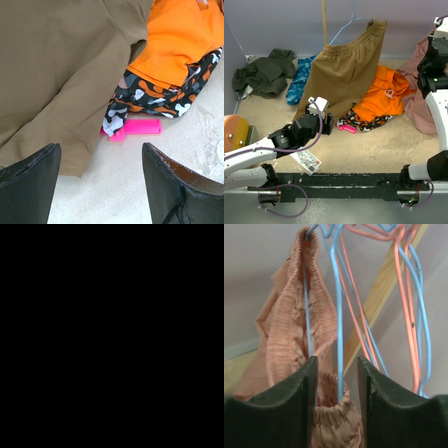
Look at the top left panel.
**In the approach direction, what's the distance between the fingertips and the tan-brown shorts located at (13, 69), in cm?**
approximately 8.6 cm

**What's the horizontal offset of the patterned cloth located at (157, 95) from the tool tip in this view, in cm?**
right 8.7 cm

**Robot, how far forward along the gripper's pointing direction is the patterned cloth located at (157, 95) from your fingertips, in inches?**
approximately 6.8 in

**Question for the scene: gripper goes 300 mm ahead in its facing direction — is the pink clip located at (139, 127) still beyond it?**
no

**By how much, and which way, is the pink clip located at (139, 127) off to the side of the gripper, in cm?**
right 5.6 cm

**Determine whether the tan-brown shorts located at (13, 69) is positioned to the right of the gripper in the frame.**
no

